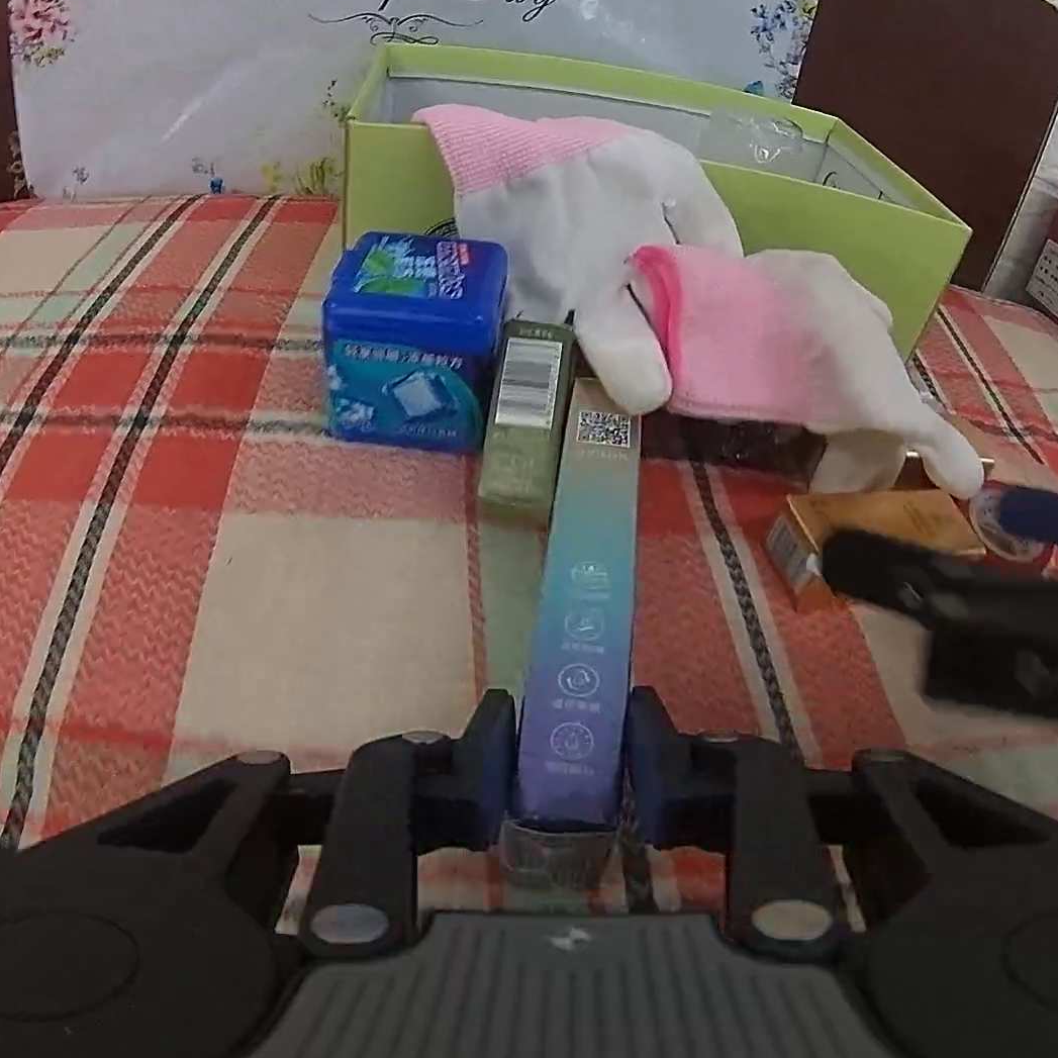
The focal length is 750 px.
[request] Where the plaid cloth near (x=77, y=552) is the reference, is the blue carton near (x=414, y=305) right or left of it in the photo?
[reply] right
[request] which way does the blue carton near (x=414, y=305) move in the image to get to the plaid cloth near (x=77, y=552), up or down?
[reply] down
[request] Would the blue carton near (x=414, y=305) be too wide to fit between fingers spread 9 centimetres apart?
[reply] no
